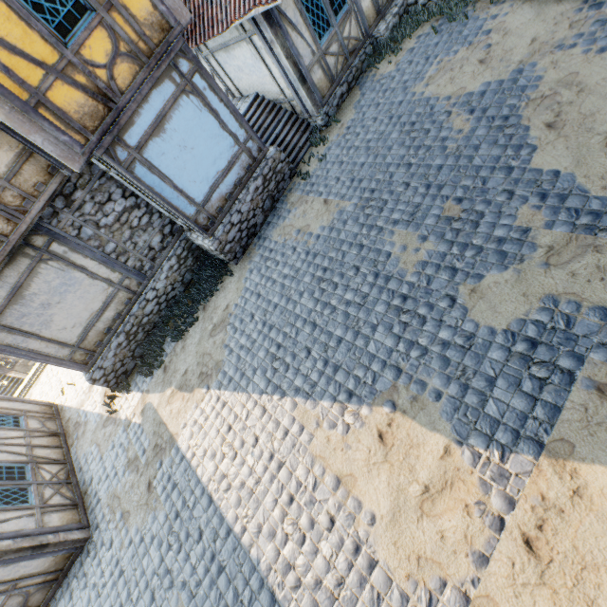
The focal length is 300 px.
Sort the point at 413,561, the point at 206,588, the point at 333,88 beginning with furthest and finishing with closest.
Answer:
the point at 333,88 → the point at 206,588 → the point at 413,561

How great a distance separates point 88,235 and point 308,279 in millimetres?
5658

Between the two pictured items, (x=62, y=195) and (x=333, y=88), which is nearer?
(x=62, y=195)

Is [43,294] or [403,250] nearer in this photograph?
[403,250]

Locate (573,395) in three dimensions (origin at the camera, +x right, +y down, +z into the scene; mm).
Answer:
(3383, 1159, 3805)

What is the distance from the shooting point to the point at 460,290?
16.7ft

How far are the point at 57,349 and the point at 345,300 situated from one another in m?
7.64

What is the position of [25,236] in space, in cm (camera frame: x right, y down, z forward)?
(-589, -141, 642)

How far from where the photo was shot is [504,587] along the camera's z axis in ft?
11.3

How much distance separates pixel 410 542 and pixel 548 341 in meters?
3.30

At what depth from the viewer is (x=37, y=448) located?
8.78m

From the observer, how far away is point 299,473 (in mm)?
5242

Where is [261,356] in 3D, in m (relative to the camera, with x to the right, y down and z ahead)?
(-0.95, 1.18, 6.82)

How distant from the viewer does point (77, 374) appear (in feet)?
36.8

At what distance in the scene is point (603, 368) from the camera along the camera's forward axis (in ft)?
12.3

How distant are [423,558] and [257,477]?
2.95 m

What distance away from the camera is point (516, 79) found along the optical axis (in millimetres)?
6258

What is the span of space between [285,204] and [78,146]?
478 centimetres

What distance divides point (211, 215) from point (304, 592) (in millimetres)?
7816

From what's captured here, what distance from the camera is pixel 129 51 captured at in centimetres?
587

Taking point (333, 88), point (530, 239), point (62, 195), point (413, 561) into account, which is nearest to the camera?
point (413, 561)

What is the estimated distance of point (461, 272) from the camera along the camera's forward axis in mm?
5199

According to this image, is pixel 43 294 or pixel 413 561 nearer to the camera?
pixel 413 561
